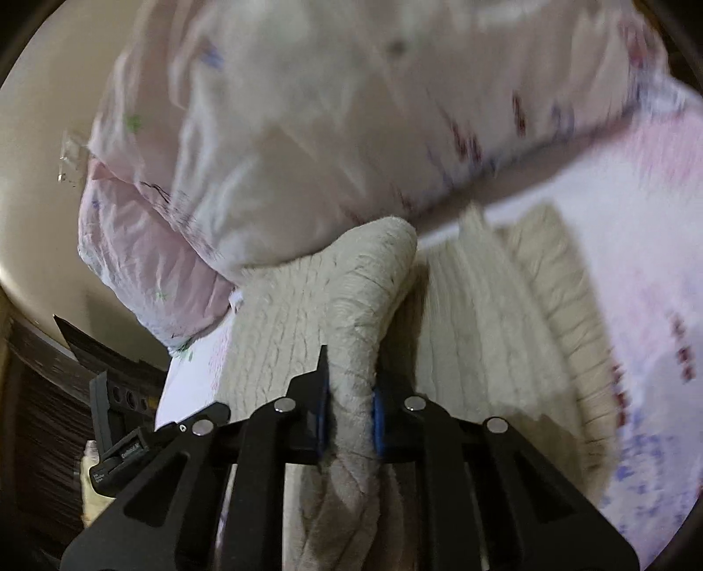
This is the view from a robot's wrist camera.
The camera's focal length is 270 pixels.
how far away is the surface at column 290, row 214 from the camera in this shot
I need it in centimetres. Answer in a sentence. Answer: From where the picture was taken, the surface at column 290, row 214 is about 19.9 centimeters away.
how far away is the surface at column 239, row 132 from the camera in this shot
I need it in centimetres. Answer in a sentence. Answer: From where the picture was taken, the surface at column 239, row 132 is about 14.4 centimeters away.
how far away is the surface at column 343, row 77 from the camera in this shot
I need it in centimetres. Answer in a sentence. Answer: From where the picture was taken, the surface at column 343, row 77 is about 11.2 centimeters away.
